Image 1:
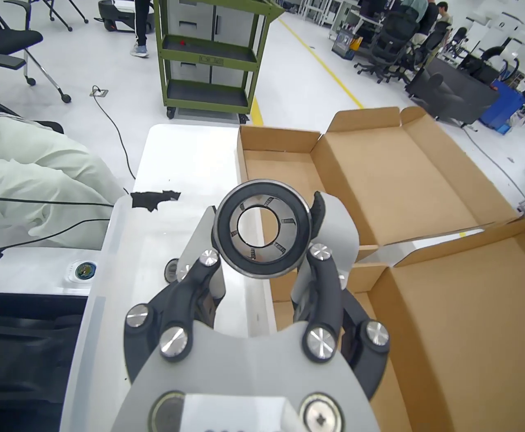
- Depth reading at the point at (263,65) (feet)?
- It's about 7.7 feet away.
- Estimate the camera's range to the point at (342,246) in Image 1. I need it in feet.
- Roughly 0.3 feet from the viewpoint.
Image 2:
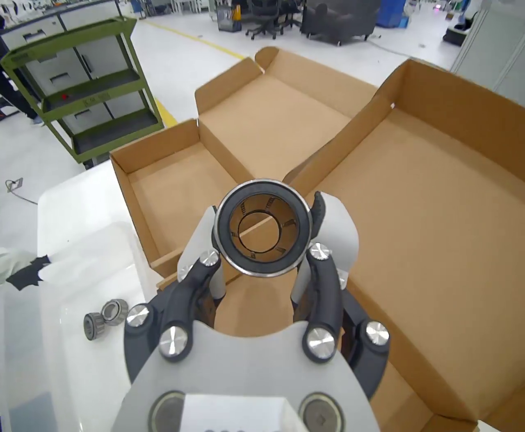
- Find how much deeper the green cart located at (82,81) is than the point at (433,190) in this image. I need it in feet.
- The gap is 3.4 feet.
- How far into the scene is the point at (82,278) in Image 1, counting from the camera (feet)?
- 1.5 feet, roughly.
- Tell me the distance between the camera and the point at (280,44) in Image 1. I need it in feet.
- Approximately 9.6 feet.
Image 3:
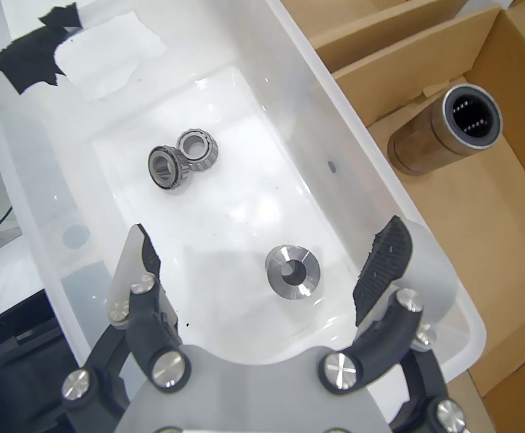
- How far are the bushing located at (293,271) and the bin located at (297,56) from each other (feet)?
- Around 0.5 feet, point to point.
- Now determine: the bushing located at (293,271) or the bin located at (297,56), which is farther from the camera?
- Farther: the bushing
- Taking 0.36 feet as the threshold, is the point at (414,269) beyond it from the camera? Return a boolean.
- False
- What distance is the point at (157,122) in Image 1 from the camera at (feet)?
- Somewhere near 4.6 feet.
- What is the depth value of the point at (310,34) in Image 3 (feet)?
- Maybe 0.7 feet.
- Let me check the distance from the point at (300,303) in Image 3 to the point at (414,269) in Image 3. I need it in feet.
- 0.5 feet
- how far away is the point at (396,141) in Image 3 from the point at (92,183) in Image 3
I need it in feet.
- It's about 1.0 feet.
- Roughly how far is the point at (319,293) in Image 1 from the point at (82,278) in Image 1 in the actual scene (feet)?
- Approximately 2.1 feet.
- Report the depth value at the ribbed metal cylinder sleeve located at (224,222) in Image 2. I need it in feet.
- I'd estimate 0.3 feet.
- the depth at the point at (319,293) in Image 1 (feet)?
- Approximately 0.2 feet.
